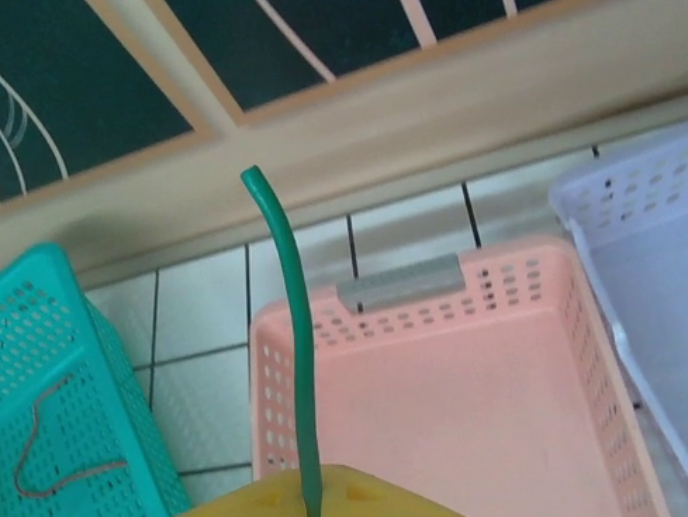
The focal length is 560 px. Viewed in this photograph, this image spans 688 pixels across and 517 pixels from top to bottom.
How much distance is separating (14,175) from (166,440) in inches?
10.26

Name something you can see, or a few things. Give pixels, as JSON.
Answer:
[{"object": "green cable", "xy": [298, 358]}]

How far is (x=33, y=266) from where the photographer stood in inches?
17.79

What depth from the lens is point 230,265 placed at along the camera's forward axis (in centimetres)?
51.2

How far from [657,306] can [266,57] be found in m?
0.309

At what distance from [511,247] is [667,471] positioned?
160mm

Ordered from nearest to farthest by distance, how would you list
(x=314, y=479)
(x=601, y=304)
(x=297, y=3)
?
(x=314, y=479), (x=601, y=304), (x=297, y=3)

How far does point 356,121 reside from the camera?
45.1 cm

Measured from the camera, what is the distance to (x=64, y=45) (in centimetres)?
35.9

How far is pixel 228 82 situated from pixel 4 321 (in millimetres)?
294

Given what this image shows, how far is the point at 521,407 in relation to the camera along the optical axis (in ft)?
1.223

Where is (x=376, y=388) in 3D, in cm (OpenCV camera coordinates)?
(2.4, 9.6, 40.9)

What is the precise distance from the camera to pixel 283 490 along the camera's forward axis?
0.079m

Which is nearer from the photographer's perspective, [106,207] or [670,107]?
[670,107]

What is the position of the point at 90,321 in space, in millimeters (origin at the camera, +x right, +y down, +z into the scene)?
(-188, 47, 397)

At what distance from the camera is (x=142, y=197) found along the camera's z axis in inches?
19.73

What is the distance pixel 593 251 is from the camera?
404 mm

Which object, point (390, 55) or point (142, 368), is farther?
point (142, 368)
